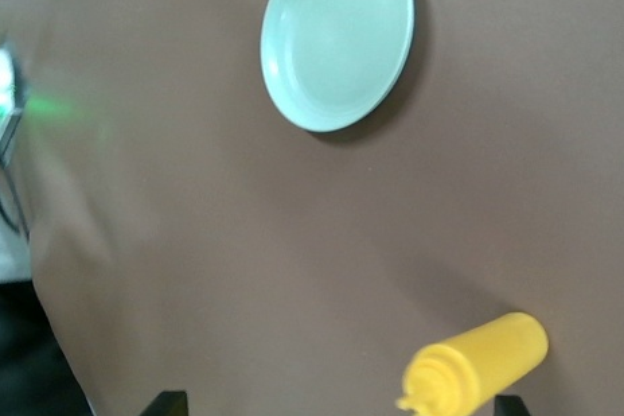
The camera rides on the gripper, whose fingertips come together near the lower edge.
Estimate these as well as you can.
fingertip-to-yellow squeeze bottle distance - 7 inches.
